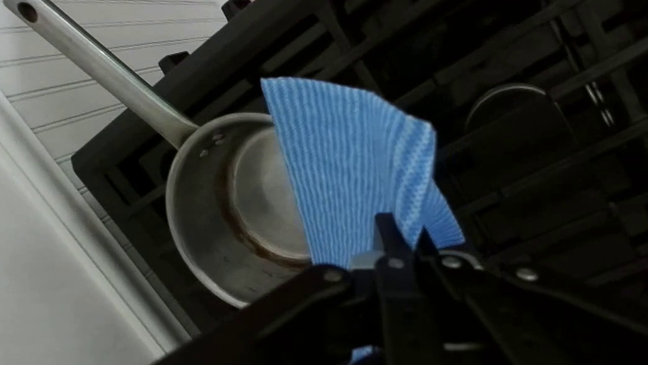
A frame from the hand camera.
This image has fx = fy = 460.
the handle at (100, 65) camera range:
32 centimetres
distance point (220, 351) to the handle at (100, 65):
29 centimetres
closer: point (396, 15) or point (481, 342):
Point (481, 342)
dist point (350, 353) to point (426, 214):
6 centimetres
